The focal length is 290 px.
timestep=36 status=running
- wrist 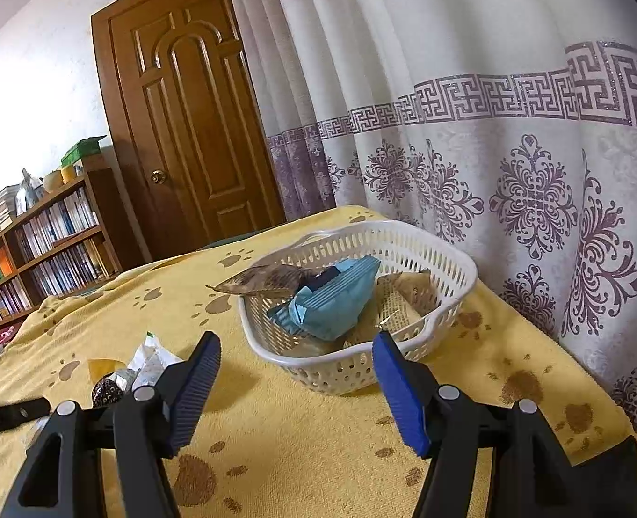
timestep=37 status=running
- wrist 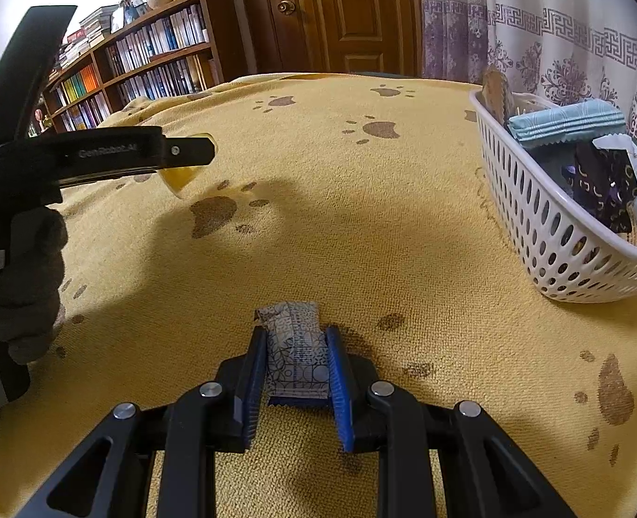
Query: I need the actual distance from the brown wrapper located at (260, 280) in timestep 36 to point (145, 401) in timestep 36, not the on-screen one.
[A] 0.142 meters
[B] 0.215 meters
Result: [A]
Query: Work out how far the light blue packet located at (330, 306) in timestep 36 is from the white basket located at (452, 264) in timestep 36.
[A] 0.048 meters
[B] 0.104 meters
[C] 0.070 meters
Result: [B]
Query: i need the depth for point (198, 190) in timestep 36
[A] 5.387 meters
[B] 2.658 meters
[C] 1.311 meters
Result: [C]
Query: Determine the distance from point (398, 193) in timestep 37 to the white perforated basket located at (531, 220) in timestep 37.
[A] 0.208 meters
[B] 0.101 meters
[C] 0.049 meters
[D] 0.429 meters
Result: [B]
